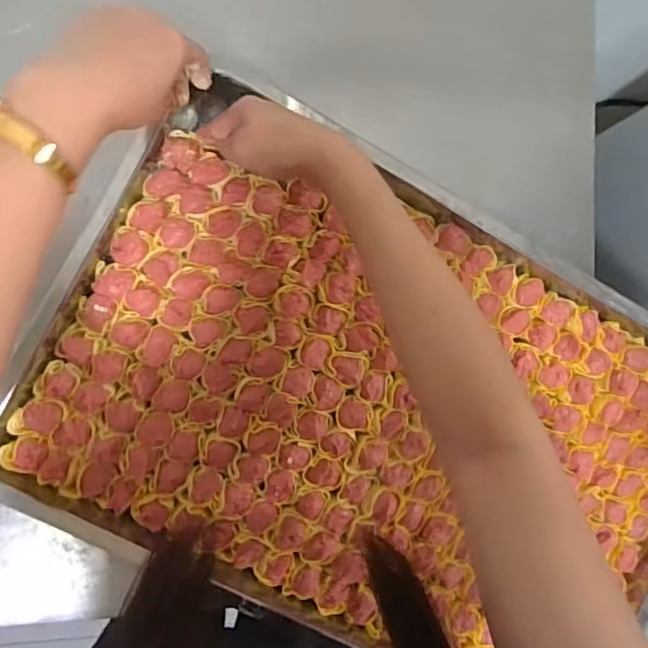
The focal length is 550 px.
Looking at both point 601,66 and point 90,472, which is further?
point 601,66

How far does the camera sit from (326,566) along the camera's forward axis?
0.48 metres

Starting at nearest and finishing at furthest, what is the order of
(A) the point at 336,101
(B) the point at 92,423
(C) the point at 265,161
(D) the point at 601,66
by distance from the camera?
(C) the point at 265,161 < (B) the point at 92,423 < (A) the point at 336,101 < (D) the point at 601,66

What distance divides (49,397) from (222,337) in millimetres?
144

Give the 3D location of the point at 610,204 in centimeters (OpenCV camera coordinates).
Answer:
(40.6, -16.9, 77.1)

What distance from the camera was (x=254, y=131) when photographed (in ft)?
1.25

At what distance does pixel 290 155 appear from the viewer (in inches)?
14.70

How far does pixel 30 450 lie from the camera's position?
17.85 inches

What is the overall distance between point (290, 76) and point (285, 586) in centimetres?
49.0

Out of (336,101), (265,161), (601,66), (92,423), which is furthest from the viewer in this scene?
(601,66)

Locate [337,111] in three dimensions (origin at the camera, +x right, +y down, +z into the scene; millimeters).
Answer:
(15, -222, 587)

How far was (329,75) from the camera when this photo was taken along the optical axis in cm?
57.7

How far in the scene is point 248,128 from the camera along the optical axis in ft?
1.26

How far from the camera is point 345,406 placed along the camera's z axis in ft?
1.56

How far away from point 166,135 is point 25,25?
16.5 cm

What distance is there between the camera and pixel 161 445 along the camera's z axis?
0.46 m

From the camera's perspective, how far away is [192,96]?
0.45 metres

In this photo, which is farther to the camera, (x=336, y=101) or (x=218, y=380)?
(x=336, y=101)

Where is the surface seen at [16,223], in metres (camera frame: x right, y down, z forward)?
(-0.151, -0.049, 0.282)

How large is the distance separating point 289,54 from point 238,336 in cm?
30.1

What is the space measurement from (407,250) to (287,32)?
33.3cm

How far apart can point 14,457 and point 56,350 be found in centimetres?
9.3
